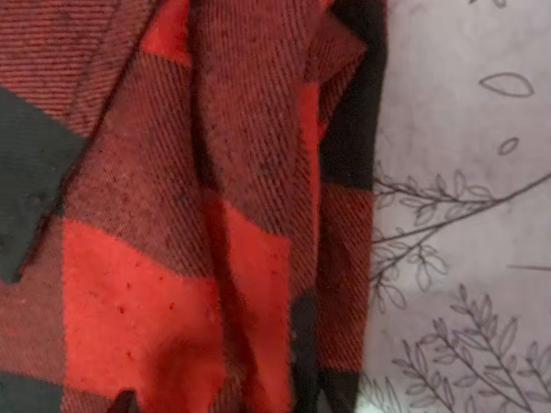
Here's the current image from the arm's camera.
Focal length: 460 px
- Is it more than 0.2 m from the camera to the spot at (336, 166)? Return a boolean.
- false
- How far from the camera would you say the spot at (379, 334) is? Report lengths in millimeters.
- 114 mm
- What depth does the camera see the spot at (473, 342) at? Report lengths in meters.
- 0.107 m
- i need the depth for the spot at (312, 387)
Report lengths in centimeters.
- 9.7 cm
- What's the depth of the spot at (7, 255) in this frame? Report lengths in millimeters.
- 95 mm
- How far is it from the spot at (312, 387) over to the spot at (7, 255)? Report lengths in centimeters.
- 6.8 cm
